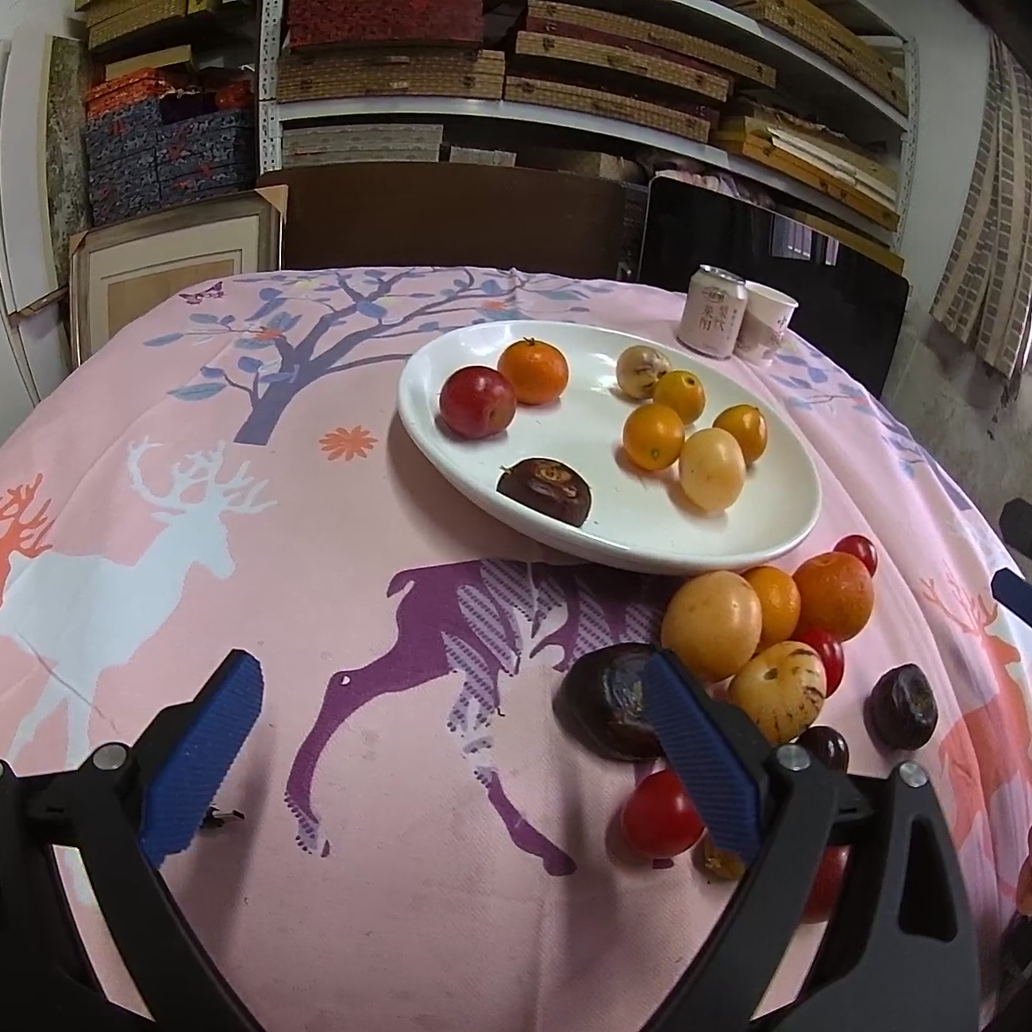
**Question:** If the pale yellow fruit seen at (711, 468) slides right in the image, does the sideways gap between it and the dark brown fruit seen at (546, 492) get smaller?
**Answer:** No

**Question:** After rotating the image 180 degrees, does the dark brown fruit seen at (546, 492) appear to the left of the paper cup?
**Answer:** No

**Question:** Seen from the camera, does reaching the paper cup from its left put the hand between the red plum and the paper cup?
**Answer:** Yes

**Question:** Which side of the pale yellow fruit seen at (711, 468), right or left from the camera's view, can a gripper come in from sideways with no risk of bumping the red plum?
**Answer:** Right

